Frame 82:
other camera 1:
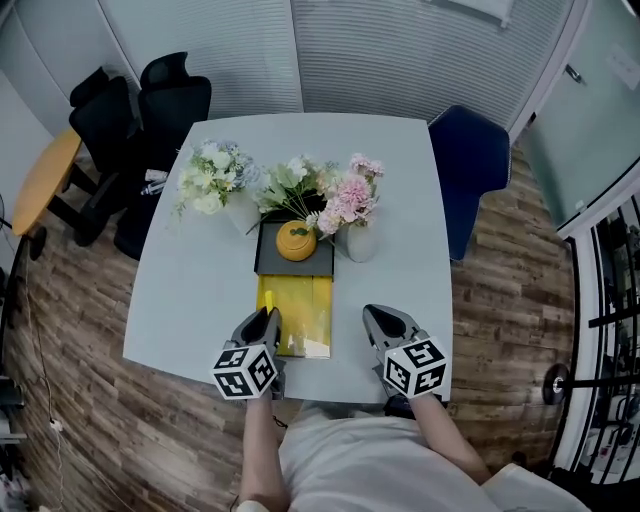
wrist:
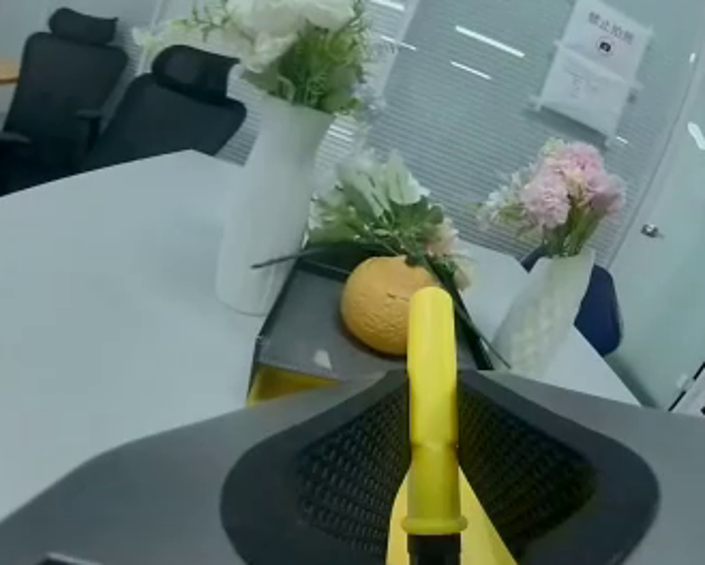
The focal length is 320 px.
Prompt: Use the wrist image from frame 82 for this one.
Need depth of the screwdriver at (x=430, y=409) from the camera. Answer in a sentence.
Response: The depth of the screwdriver at (x=430, y=409) is 4.5 inches.

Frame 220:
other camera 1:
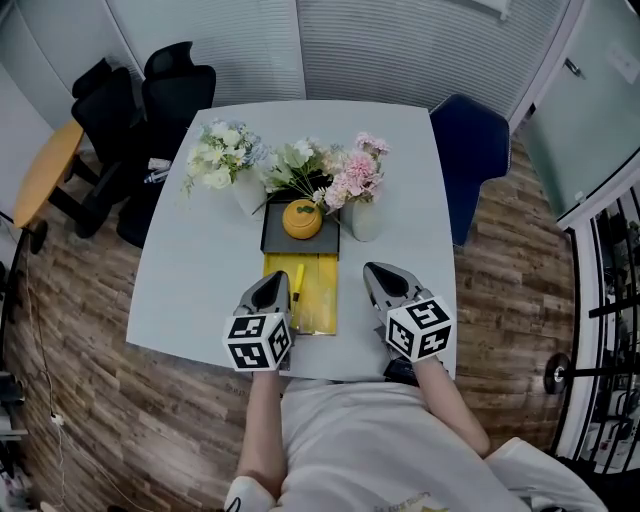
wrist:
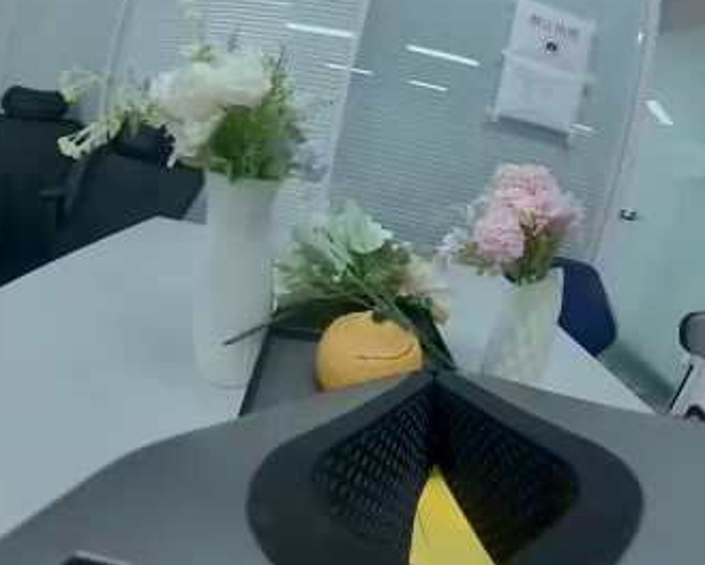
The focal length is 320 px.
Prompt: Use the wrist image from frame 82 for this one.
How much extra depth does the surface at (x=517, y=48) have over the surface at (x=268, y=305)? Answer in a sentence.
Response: Compared with the surface at (x=268, y=305), the surface at (x=517, y=48) is farther from the lens by 16.9 inches.

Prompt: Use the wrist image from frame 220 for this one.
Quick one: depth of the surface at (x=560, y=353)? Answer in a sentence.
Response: Relative to the camera, the surface at (x=560, y=353) sits at a depth of 20.0 inches.

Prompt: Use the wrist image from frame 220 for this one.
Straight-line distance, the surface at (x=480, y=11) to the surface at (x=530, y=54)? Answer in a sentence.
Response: The direct distance between the surface at (x=480, y=11) and the surface at (x=530, y=54) works out to 9.4 inches.

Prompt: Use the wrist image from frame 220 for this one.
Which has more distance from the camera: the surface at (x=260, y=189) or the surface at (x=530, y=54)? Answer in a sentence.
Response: Comparing the surface at (x=530, y=54) with the surface at (x=260, y=189), the object at greater depth is the surface at (x=530, y=54).

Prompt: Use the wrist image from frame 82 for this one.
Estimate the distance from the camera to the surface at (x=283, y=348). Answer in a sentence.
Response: Relative to the camera, the surface at (x=283, y=348) sits at a depth of 10.4 inches.

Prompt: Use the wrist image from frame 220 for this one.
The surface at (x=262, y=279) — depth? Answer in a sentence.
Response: From the lens, the surface at (x=262, y=279) is about 13.8 inches away.

